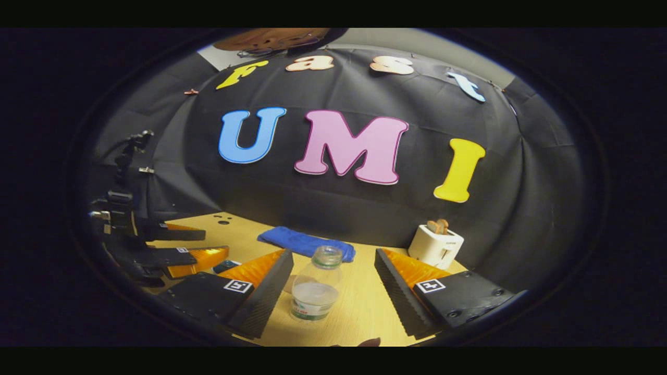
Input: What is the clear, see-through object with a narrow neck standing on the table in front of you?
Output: A bottle
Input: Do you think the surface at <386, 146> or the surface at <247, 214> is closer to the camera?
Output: The surface at <386, 146>.
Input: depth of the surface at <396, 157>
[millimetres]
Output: ~527 mm.
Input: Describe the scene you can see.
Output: A light wooden table stands in front of a black cloth backdrop with colourful letters spelling 'Fast UMI'. On the table are a transparent bottle, a folded cloth and a small boxy item with something brown sticking out of its top. Gripper jaws reach in from both sides of the bottle, and more dark equipment is visible on the left.
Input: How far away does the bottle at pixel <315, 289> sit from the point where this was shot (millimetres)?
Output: ~173 mm.
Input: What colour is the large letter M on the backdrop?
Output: The letter M is pink.
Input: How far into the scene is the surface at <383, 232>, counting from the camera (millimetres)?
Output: ~633 mm.
